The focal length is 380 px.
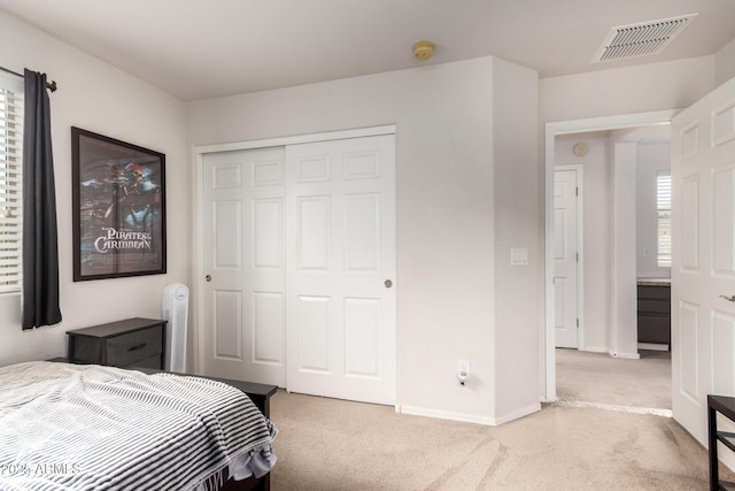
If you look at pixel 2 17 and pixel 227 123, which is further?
pixel 227 123

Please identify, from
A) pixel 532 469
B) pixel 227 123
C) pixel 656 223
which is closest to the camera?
pixel 532 469

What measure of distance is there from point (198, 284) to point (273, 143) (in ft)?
4.75

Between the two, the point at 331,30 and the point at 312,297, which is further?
the point at 312,297

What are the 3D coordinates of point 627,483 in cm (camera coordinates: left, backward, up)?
(-132, -195, -121)

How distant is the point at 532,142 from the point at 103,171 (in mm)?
3028

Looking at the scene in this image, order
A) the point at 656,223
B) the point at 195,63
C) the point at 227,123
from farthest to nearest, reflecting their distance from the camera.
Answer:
the point at 656,223 → the point at 227,123 → the point at 195,63

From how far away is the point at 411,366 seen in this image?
281 centimetres

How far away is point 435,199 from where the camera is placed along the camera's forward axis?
2752 millimetres

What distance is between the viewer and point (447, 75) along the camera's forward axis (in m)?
2.72

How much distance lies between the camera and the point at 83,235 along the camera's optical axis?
252cm

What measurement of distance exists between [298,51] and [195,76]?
3.05ft

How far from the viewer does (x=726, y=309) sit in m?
2.09

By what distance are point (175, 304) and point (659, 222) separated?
5.48m

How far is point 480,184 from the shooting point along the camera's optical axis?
266 centimetres

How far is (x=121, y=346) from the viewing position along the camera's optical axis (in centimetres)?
242

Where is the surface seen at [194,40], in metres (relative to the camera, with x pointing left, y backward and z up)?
(1.09, -2.43, 1.29)

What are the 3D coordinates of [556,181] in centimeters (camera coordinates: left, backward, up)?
(-222, -452, 76)

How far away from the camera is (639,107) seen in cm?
279

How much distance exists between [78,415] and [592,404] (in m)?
3.19

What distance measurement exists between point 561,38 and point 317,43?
153 centimetres

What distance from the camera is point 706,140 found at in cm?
225

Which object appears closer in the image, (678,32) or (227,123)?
(678,32)
